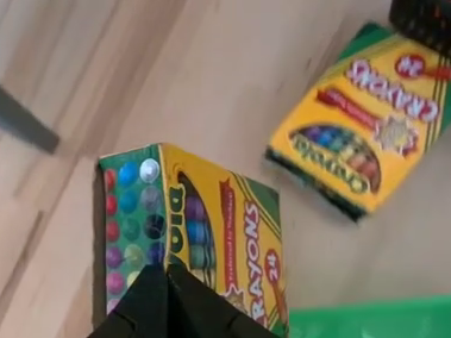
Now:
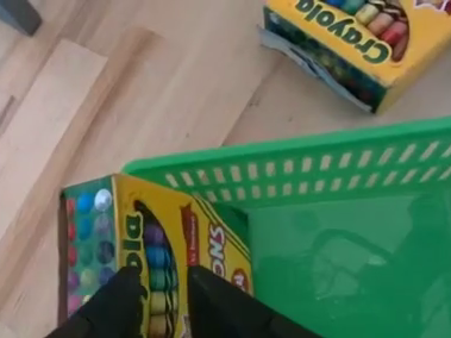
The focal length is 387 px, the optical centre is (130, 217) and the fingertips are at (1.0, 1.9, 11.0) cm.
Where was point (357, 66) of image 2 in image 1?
[347, 196]
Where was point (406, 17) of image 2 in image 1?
[376, 158]
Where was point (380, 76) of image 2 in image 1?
[364, 205]
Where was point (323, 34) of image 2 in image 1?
[317, 170]
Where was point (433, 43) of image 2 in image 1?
[398, 179]
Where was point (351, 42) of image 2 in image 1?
[339, 177]
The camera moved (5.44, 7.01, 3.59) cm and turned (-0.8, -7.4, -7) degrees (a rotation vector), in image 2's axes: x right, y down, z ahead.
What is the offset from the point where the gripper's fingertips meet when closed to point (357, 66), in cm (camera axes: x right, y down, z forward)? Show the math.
Same point in image 1: (347, 196)
Lens distortion: small
Corrected for the turn = (347, 196) rotated by (0.8, 7.4, 7) degrees = (420, 221)
Parallax in y = 221 - 66 = 155 px
Pixels from centre = 221 - 217 = 4 px
Depth = (focal length × move down - pixels from centre × move ahead) / parallax = (387 × 7.01 - 4 × 3.59) / 155 = (2712.87 - 14.36) / 155 = 2698.51 / 155 = 17.4 cm
Right of the camera ≈ 10.4 cm
Down from the camera ≈ -6.9 cm
From the fingertips = (right, down, depth) - fingertips = (10.4, -6.9, 17.4) - (1.0, 1.9, 11.0) = (9.4, -8.8, 6.4) cm
Would the fingertips close on that exact spot? no
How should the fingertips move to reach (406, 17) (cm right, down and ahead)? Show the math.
Same point in image 1: (376, 158)
Lens distortion: small
Corrected for the turn = (376, 158) rotated by (0.8, 7.4, 7) degrees = (460, 183)
Parallax in y = 183 - 17 = 166 px
Pixels from centre = 183 - 217 = -34 px
Depth = (focal length × move down - pixels from centre × move ahead) / parallax = (387 × 7.01 - (-34) × 3.59) / 166 = (2712.87 - (-122.06)) / 166 = 2834.93 / 166 = 17.1 cm
Right of the camera ≈ 12.4 cm
Down from the camera ≈ -9.0 cm
From the fingertips = (right, down, depth) - fingertips = (12.4, -9.0, 17.1) - (1.0, 1.9, 11.0) = (11.4, -10.9, 6.1) cm
Would the fingertips close on that exact spot? no
